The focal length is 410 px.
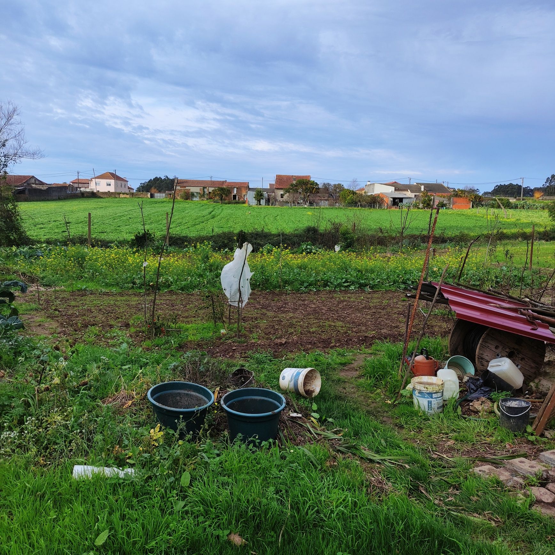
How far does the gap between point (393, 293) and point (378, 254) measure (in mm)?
4580

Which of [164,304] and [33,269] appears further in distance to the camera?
[33,269]

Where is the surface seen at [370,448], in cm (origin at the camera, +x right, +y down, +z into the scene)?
(78, 143, 346)

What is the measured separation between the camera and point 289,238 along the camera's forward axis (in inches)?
718

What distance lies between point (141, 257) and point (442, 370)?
1009 cm

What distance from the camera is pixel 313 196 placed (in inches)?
2234

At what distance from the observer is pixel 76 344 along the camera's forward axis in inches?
221

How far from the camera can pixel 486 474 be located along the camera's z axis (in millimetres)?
3104

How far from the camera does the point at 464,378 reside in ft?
16.0

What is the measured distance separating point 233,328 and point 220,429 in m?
3.47

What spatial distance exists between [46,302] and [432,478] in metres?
8.07

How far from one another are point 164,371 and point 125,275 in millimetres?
7332

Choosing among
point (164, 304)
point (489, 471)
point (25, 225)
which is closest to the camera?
point (489, 471)

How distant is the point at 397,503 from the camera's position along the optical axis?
2.57 m

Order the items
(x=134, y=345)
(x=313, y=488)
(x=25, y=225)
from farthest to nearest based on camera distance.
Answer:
(x=25, y=225) → (x=134, y=345) → (x=313, y=488)

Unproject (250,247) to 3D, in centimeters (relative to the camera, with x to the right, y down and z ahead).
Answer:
(-40, -45, 625)

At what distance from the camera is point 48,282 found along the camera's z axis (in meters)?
10.5

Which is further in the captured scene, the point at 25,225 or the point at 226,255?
the point at 25,225

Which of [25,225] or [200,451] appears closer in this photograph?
[200,451]

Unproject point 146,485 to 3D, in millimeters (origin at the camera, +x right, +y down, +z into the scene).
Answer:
(-805, 1284, 2541)

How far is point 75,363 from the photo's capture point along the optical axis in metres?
4.46

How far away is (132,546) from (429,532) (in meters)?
1.68

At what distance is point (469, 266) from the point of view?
527 inches
